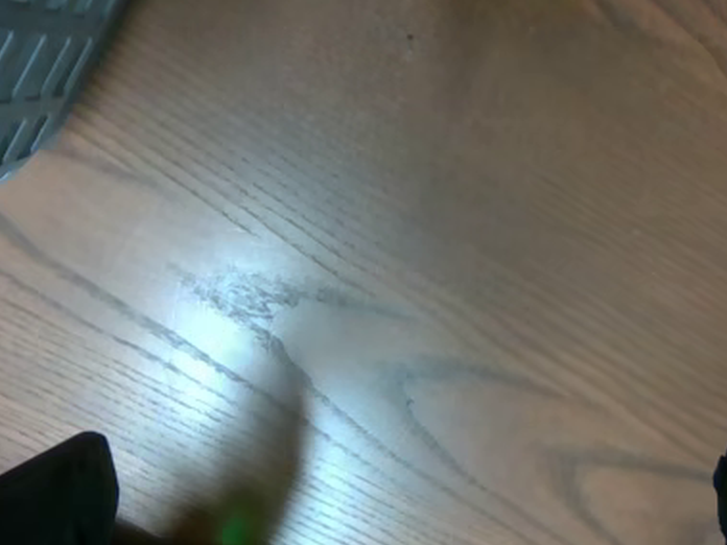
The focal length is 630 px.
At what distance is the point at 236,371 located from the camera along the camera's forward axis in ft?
1.154

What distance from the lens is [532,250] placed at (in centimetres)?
32.6

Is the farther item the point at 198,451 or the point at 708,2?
the point at 198,451

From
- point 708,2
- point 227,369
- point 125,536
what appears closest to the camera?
point 708,2

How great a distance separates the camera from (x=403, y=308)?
1.109 feet

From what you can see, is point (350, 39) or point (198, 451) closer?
point (350, 39)

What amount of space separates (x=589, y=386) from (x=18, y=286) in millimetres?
316

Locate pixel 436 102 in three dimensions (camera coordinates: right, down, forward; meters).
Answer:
(0.037, -0.085, 0.309)

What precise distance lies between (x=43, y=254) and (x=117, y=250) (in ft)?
0.129

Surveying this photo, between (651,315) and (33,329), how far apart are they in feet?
1.104

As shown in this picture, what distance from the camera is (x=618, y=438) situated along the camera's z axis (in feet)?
1.157

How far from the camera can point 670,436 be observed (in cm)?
35.1

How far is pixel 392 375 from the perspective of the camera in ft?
1.143

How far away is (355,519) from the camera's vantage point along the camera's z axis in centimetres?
37.3

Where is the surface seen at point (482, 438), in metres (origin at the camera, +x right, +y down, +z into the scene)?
(0.069, 0.095, 0.356)

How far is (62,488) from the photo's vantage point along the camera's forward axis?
0.089 m

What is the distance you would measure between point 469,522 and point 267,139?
0.249 meters

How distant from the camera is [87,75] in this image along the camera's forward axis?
28.9cm

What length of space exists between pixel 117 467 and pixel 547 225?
0.911 feet

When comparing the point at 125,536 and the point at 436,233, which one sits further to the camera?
the point at 125,536

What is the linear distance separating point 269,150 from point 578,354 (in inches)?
7.86

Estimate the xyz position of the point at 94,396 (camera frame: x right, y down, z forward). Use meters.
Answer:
(-0.148, 0.068, 0.359)

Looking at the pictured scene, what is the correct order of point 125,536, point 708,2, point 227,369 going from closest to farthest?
point 708,2 → point 227,369 → point 125,536
